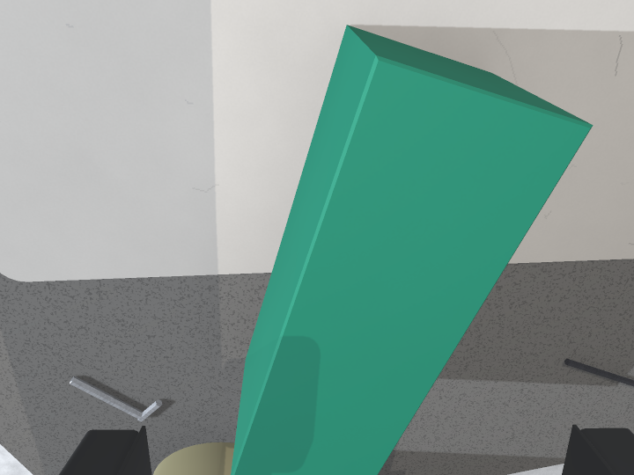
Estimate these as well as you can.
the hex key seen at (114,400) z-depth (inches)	9.3
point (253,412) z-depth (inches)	6.0
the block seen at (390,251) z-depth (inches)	4.7
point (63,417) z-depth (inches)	9.7
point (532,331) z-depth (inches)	9.0
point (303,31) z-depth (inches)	5.9
